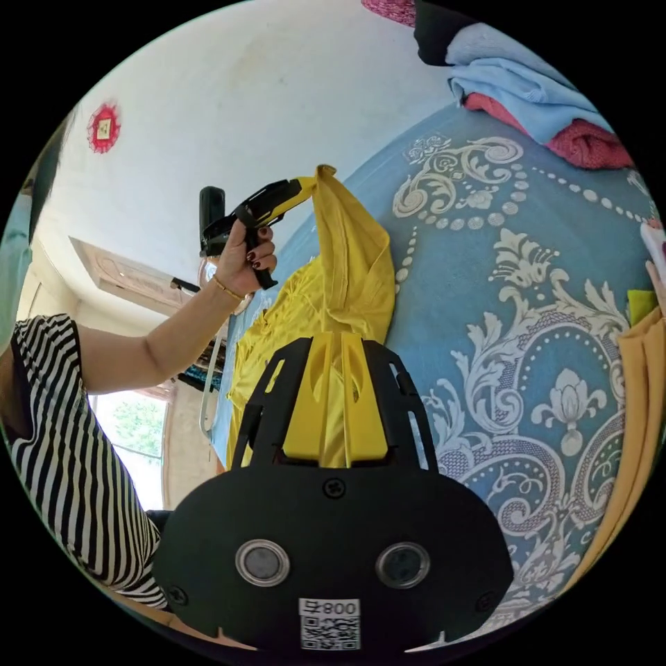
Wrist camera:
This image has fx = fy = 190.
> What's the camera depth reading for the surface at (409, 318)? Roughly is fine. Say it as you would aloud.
twenty centimetres
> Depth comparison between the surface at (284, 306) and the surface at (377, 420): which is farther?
the surface at (284, 306)
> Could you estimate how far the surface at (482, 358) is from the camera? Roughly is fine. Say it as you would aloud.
thirteen centimetres
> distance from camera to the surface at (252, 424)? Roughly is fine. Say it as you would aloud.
seven centimetres
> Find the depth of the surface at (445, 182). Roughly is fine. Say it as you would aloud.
nineteen centimetres
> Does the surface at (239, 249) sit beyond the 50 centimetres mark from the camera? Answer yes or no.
no
